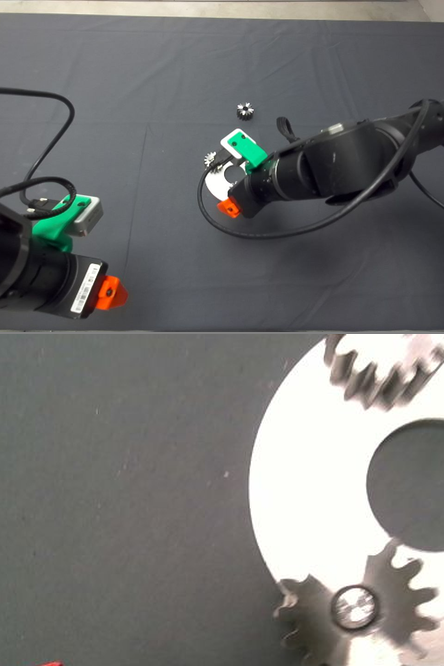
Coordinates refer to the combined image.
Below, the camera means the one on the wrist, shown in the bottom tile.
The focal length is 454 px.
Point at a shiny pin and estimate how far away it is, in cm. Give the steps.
Pixel: (353, 607)
Edges: (331, 608), (378, 608)
Span in the image = 378 - 331 = 47 px
True span ≈ 1.6 cm
Depth = focal length × true span / span in the image = 454 × 1.6 / 47 = 15.5 cm
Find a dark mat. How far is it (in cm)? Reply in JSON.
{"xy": [67, 484], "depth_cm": 19.4}
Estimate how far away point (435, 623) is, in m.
0.14
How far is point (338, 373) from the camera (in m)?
0.17
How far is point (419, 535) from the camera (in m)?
0.18
